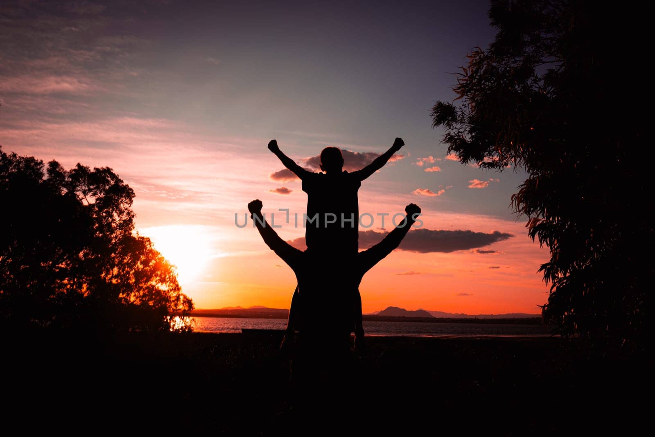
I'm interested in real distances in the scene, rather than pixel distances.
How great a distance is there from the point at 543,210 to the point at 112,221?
2478 centimetres

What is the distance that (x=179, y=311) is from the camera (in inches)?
1081

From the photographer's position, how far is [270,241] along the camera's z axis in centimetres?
342

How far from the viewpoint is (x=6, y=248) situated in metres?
22.0

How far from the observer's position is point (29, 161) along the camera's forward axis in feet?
73.7

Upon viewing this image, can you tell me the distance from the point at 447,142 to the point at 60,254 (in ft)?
74.7

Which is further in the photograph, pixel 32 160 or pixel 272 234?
pixel 32 160

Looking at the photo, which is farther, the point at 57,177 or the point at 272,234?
the point at 57,177

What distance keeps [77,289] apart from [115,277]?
86.9 inches

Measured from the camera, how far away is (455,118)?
785 inches

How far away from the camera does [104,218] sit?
84.3 ft

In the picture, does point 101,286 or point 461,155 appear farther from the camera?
point 101,286

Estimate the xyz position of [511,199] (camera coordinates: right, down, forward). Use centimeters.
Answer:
(601, -63, 1320)

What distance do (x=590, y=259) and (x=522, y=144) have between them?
13.0 feet

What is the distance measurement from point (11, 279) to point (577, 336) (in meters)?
27.3

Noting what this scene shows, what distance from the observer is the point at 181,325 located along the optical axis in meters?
27.7

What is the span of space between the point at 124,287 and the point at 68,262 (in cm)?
353

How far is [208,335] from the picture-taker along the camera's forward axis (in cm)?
3012

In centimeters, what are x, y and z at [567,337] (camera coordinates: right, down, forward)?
(655, 324, 1105)

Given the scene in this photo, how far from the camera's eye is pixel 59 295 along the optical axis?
23.4m

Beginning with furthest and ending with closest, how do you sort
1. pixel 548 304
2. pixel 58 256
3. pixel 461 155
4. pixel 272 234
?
1. pixel 58 256
2. pixel 461 155
3. pixel 548 304
4. pixel 272 234

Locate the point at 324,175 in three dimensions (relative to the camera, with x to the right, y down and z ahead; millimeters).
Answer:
(-28, -396, 3693)

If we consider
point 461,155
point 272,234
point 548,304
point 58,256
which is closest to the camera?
point 272,234
